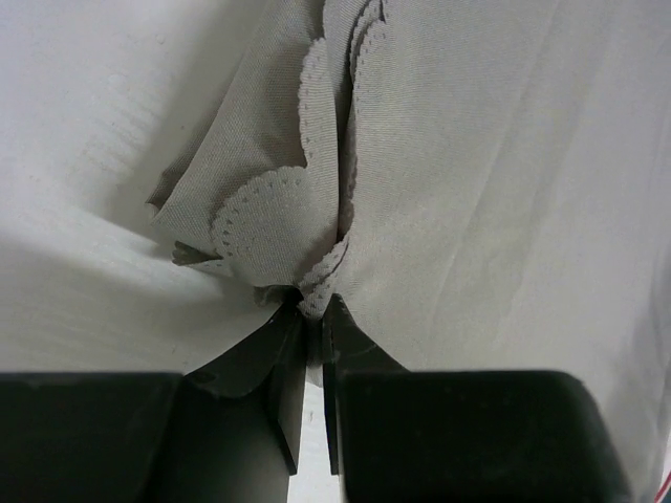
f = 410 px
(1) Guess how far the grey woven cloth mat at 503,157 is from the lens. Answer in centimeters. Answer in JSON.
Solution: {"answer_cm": 20}
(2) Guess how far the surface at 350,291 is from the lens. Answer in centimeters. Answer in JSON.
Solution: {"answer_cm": 16}
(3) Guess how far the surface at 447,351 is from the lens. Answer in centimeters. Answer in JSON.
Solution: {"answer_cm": 20}
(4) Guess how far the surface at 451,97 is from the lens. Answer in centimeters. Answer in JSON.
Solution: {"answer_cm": 18}
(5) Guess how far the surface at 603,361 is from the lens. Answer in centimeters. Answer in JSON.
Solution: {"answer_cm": 32}
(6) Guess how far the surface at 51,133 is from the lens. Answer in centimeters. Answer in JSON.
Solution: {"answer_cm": 10}
